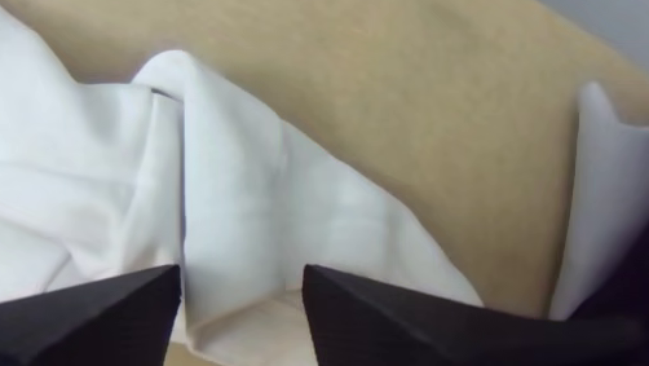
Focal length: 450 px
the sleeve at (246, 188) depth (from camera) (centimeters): 12.5
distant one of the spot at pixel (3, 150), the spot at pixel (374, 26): spot at pixel (374, 26)
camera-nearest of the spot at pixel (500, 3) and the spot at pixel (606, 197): spot at pixel (606, 197)
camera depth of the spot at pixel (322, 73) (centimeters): 17.6
